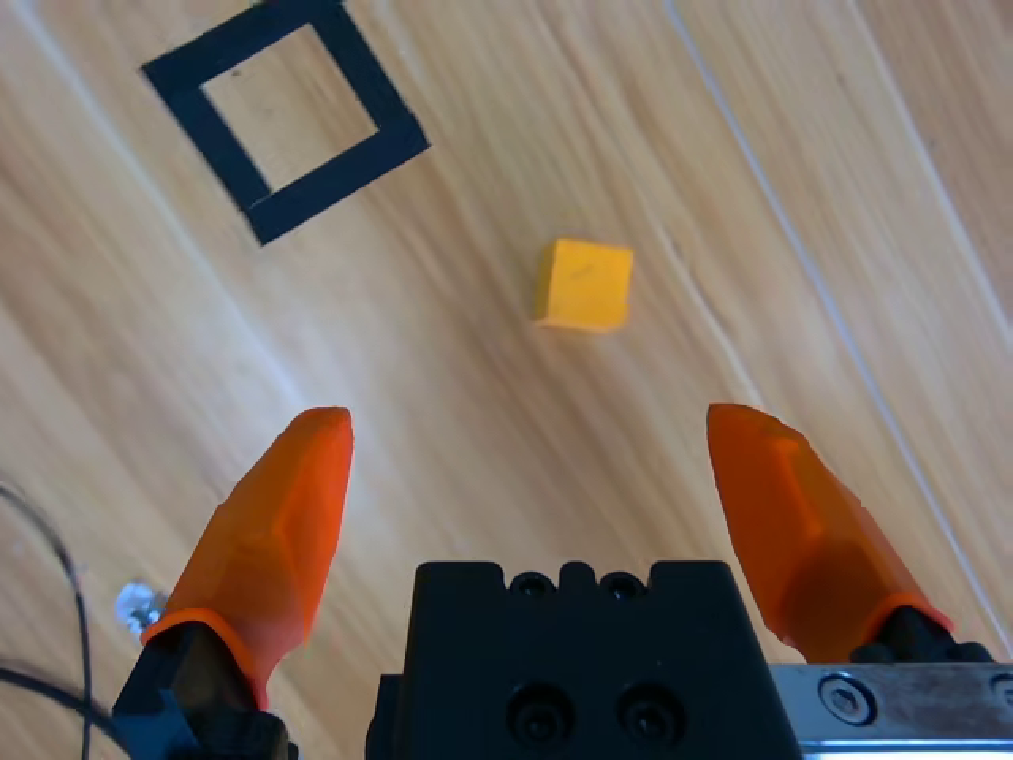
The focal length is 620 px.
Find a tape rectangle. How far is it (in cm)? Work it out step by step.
Position in the image: (344, 189)
Edge pixels: (205, 158), (370, 52)
Size in the image = √((370 − 205)² + (158 − 52)²) = 196 px
Physical size ≈ 9.9 cm
Distance = focal length × physical size ÷ size in the image = 620 × 9.9 ÷ 196 = 31.3 cm
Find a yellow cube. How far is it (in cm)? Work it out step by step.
Position in the image: (586, 284)
Edge pixels: (578, 330), (589, 242)
Size in the image = √((589 − 578)² + (330 − 242)²) = 89 px
Physical size ≈ 4.3 cm
Distance = focal length × physical size ÷ size in the image = 620 × 4.3 ÷ 89 = 30.0 cm
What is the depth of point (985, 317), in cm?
38.2
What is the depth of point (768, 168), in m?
0.352
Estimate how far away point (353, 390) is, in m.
0.328
